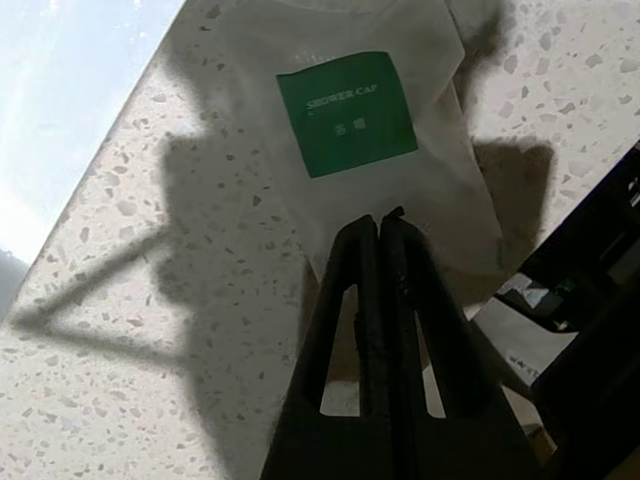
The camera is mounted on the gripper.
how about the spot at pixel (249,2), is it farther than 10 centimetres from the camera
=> Yep
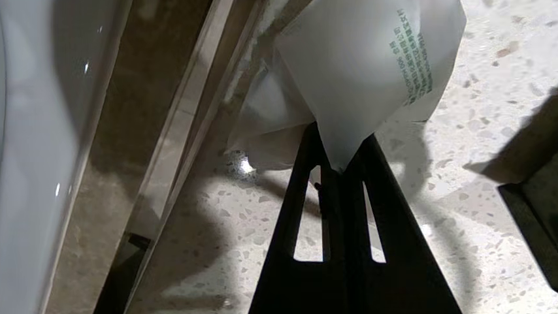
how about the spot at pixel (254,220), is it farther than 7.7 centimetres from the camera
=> Yep
